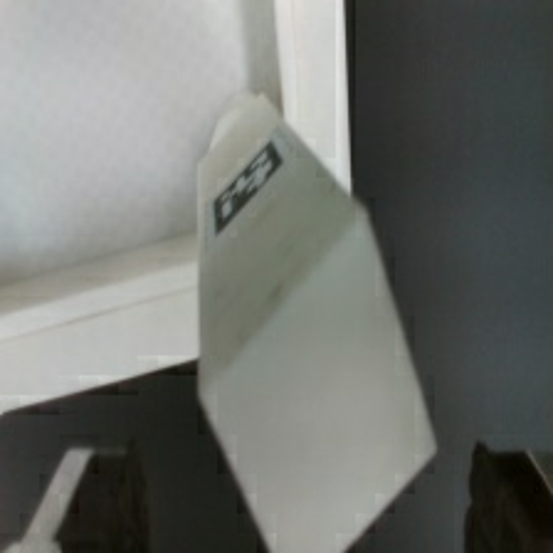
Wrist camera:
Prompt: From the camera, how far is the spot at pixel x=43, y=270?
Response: About 20.0 centimetres

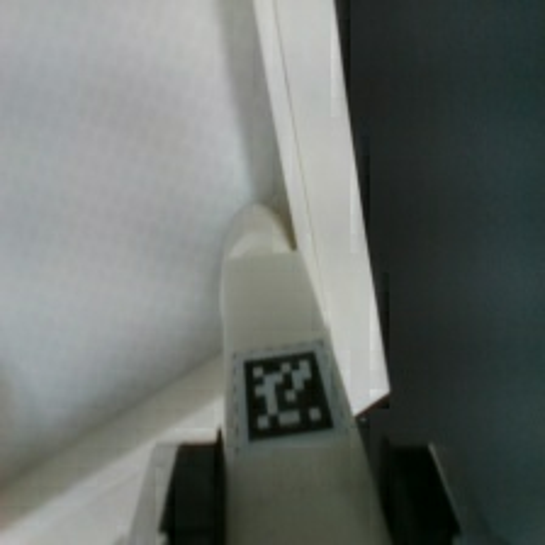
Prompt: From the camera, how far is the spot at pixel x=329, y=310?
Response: About 16.5 centimetres

